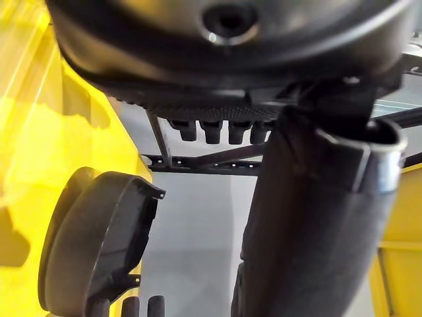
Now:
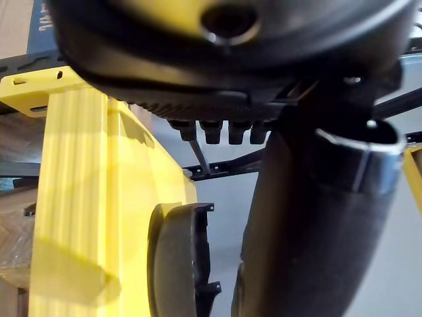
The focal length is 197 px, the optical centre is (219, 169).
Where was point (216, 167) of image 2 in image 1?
[179, 161]
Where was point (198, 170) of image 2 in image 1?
[159, 161]
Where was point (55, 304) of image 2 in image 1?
out of view
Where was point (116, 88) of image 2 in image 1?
on the gripper
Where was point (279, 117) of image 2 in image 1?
on the gripper
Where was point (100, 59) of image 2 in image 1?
on the gripper
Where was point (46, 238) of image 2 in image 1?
out of view
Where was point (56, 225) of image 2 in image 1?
out of view
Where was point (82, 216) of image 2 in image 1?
out of view
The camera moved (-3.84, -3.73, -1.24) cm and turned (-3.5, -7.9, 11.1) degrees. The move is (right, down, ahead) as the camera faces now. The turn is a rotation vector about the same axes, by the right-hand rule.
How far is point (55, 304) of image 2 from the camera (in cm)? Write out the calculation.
Match in image 1: out of view, so can't triangulate
Depth ≈ 11.6 cm
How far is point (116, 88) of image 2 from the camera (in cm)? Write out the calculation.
Match in image 1: it moves with the camera, so can't triangulate
Depth ≈ 5.0 cm
